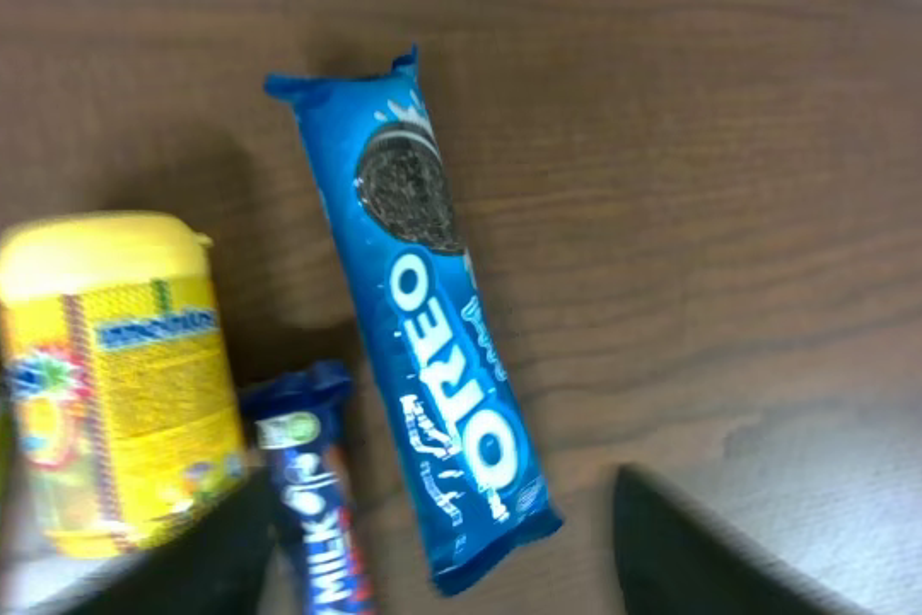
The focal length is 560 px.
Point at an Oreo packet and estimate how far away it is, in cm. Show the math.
Pixel: (470, 468)
Edge pixels: (344, 80), (506, 553)
Span in the image = √((506 - 344)² + (553 - 80)²) = 500 px
Real span ≈ 15.9 cm
Depth = focal length · real span / span in the image = 560 · 15.9 / 500 = 17.8 cm
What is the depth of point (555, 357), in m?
0.227
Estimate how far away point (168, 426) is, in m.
0.151
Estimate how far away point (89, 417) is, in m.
0.144
